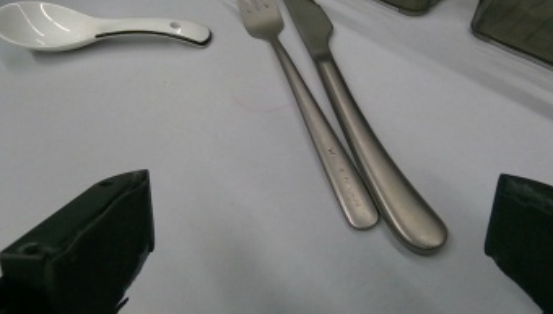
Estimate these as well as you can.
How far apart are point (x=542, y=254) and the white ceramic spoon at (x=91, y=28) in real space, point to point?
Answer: approximately 9.9 inches
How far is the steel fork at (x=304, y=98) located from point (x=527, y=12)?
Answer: approximately 4.4 inches
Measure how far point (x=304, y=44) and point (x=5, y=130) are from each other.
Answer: approximately 6.8 inches
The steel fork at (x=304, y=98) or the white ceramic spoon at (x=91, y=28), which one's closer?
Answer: the steel fork
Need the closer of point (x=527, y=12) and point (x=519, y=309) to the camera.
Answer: point (x=519, y=309)
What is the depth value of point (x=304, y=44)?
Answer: approximately 8.0 inches
